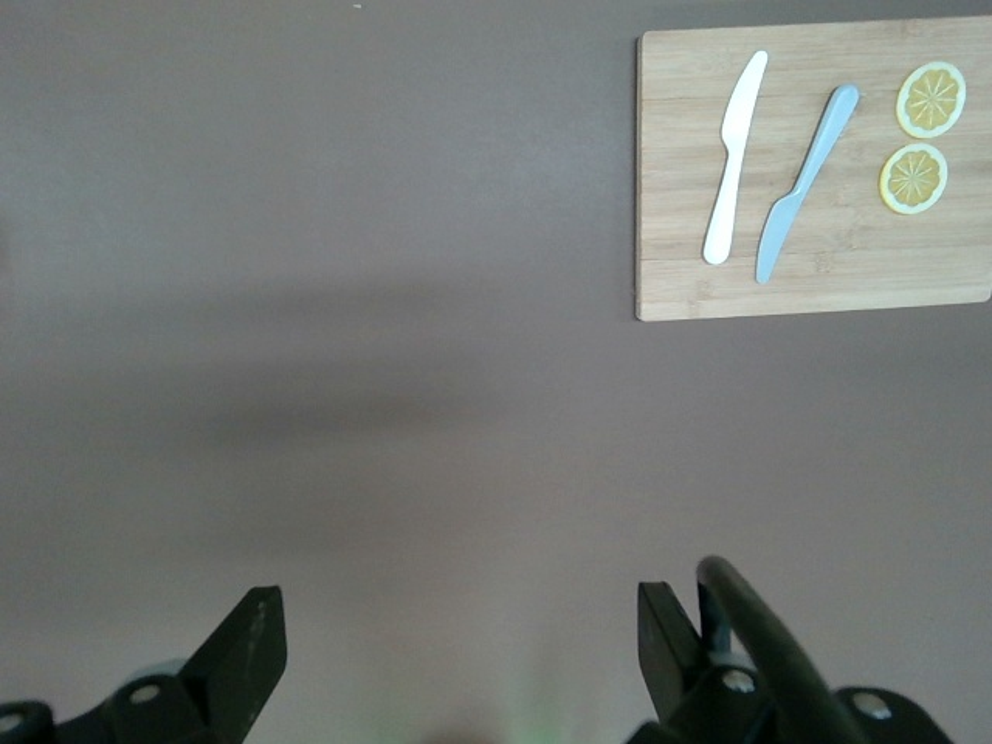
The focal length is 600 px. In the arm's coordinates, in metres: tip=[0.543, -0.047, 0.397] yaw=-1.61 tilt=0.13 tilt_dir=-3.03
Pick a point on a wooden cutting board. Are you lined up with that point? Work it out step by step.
Wooden cutting board: at (667, 264)
Going straight down, the gripper lands at: (474, 333)
Offset right in the image ≈ 0.171 m
Offset up in the image ≈ 0.062 m
Image right, in the arm's axes = (cos(yaw), sin(yaw)) = (cos(-1.61), sin(-1.61)) = (-0.039, -0.999)
Image up, in the arm's axes = (-sin(yaw), cos(yaw)) = (0.999, -0.039)
Move = offset right × image right + offset up × image up = 0.171 × (-0.039, -0.999) + 0.062 × (0.999, -0.039) = (0.055, -0.173) m
New position = tip + move = (0.543, -0.047) + (0.055, -0.173) = (0.598, -0.220) m
Length of the move = √(0.055² + (-0.173)²) = 0.182 m
Lined up (within 0.02 m)? 0.182 ≥ 0.02, so no
